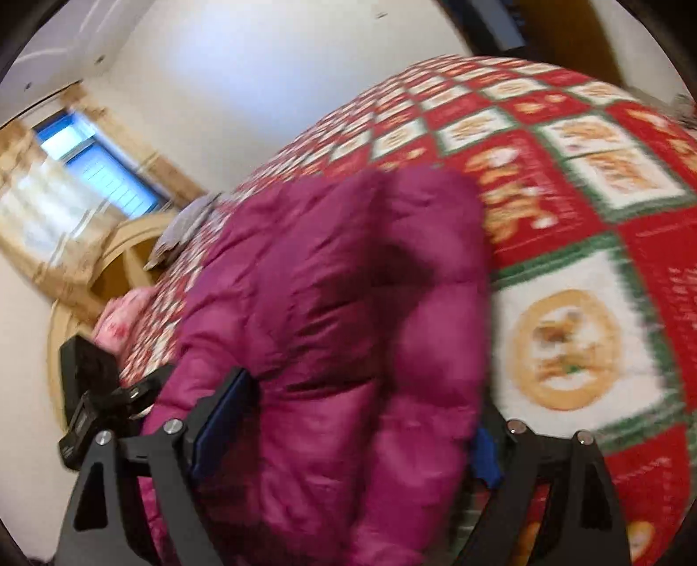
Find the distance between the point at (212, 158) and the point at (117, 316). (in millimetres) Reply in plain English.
A straight line from the point at (212, 158) to the point at (117, 316) would be 1776 mm long.
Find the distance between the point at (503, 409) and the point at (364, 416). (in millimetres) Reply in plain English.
A straight line from the point at (503, 409) to the point at (364, 416) would be 59 mm long.
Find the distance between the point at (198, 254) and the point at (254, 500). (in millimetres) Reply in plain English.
A straight line from the point at (198, 254) to the point at (254, 500) would be 854 mm long.
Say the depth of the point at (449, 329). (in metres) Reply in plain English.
From where the picture was taken, the point at (449, 329) is about 0.091 m away.
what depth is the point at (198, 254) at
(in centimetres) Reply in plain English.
The point at (198, 254) is at a depth of 78.1 cm.
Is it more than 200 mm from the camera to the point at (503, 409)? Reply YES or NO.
NO.
